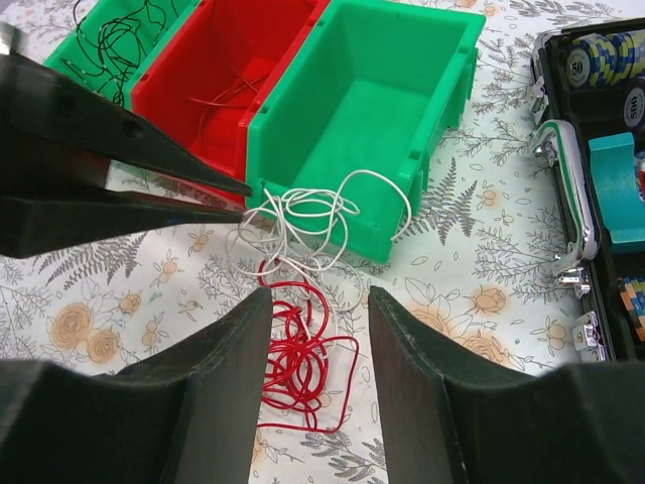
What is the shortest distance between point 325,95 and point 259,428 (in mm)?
265

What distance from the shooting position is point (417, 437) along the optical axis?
0.072 m

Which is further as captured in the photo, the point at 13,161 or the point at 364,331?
the point at 364,331

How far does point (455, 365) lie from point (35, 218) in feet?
0.470

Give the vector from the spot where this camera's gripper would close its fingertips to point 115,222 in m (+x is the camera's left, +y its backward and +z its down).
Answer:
(0.089, -0.022, -0.030)

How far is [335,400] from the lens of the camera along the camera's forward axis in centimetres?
26.8

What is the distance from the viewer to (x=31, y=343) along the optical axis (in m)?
0.339

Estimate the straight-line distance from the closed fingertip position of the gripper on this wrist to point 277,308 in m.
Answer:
0.160

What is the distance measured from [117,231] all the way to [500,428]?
17.2 cm

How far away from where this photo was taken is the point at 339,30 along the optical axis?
1.047 feet

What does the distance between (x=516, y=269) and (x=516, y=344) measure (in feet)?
0.171

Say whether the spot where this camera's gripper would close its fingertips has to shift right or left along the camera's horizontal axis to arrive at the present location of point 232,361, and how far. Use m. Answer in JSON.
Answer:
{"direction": "left", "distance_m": 0.018}

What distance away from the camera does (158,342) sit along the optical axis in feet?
1.029

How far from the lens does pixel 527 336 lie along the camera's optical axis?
0.258m

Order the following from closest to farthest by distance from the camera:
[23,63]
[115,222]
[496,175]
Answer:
[23,63], [115,222], [496,175]

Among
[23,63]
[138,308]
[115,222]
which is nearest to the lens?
[23,63]

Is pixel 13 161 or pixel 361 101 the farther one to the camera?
pixel 361 101

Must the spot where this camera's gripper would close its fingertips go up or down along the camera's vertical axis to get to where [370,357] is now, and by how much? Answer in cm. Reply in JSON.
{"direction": "down", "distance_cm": 5.8}

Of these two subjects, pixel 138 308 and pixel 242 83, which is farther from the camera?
pixel 242 83

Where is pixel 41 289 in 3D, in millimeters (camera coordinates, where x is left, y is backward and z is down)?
(258, -360, 40)

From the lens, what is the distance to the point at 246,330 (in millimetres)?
100

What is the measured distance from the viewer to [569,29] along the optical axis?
30.5 centimetres

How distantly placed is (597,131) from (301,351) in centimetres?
27.3

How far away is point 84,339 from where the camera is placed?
0.329m

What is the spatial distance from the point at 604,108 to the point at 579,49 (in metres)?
0.047

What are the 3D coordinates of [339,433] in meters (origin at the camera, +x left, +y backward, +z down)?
(-0.011, -0.260, 0.123)

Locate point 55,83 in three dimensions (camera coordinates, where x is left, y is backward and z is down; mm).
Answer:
(89, -130, -54)
